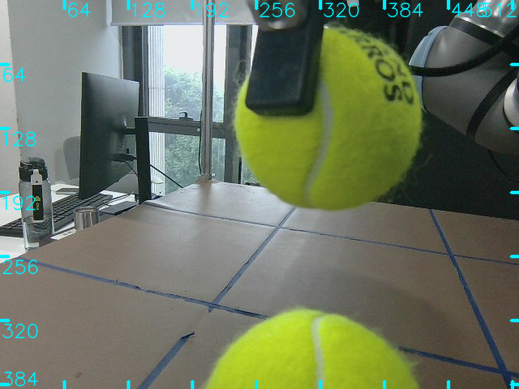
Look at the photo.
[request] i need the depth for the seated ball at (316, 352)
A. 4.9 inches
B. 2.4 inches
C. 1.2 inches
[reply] A. 4.9 inches
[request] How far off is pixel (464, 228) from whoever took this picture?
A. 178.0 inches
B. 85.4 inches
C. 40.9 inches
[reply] C. 40.9 inches
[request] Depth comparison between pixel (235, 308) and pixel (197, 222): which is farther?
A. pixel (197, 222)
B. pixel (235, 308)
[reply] A. pixel (197, 222)
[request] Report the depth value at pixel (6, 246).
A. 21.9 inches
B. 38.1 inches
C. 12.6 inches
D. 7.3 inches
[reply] B. 38.1 inches
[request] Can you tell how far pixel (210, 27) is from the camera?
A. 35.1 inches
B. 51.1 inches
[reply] B. 51.1 inches
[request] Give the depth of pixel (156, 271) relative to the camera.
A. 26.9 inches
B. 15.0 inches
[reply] A. 26.9 inches
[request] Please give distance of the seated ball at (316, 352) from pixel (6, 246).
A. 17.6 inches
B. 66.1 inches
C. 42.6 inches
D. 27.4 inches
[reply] C. 42.6 inches
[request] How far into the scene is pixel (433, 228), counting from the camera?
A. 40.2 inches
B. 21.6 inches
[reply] A. 40.2 inches
